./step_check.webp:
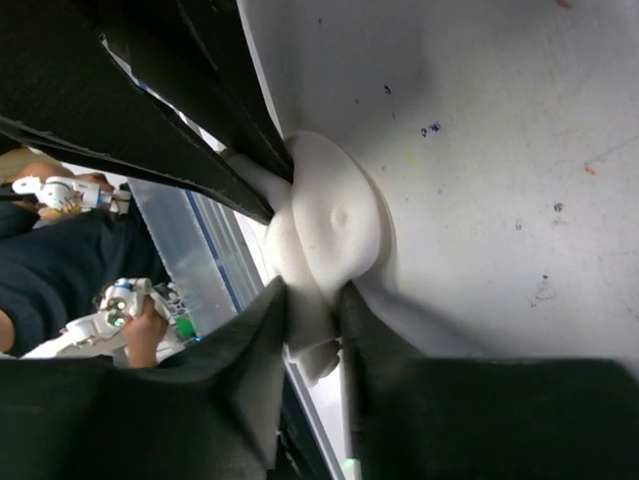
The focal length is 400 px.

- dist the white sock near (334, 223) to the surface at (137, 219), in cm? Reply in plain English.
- Estimated: 120.3 cm.
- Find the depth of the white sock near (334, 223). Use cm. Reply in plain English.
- About 13.1 cm.
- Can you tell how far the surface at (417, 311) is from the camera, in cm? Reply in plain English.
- Roughly 12.5 cm.
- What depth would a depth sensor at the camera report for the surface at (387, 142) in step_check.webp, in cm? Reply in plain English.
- Estimated at 10.6 cm.
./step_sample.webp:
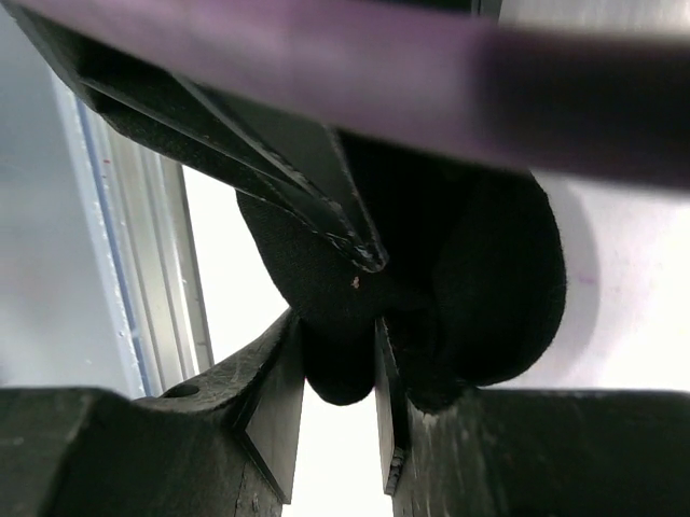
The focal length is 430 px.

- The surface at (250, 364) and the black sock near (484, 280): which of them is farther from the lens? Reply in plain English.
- The black sock near (484, 280) sits farther back.
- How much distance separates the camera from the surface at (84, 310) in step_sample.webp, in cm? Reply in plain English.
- Roughly 32.6 cm from the viewpoint.
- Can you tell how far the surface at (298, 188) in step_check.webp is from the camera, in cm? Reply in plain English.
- Approximately 14.0 cm.
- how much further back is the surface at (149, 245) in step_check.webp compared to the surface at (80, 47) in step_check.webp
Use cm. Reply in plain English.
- Roughly 116.1 cm.
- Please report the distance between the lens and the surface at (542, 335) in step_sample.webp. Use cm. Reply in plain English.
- 12.2 cm, roughly.
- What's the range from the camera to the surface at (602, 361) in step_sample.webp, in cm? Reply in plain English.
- The camera is 12.9 cm from the surface at (602, 361) in step_sample.webp.
